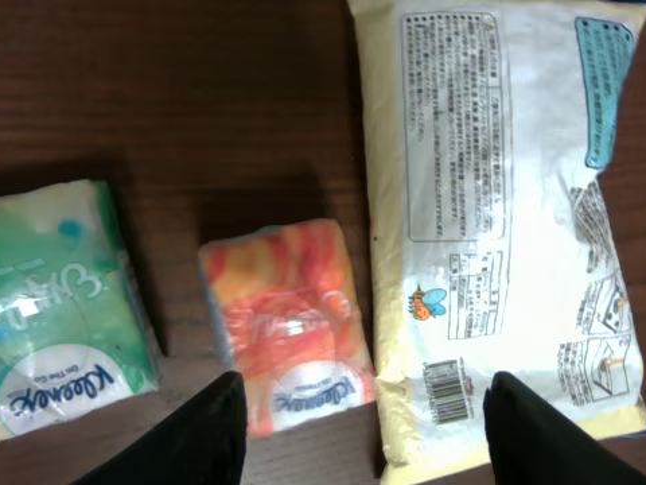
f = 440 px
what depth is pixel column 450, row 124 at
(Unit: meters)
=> 0.151 m
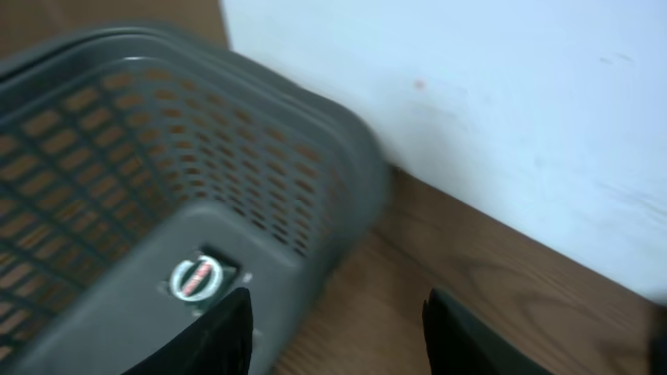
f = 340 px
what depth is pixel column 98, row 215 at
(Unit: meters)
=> 0.364 m
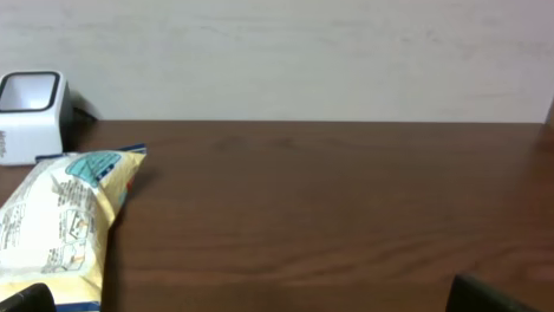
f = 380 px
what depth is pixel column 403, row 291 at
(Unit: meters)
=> 0.321 m
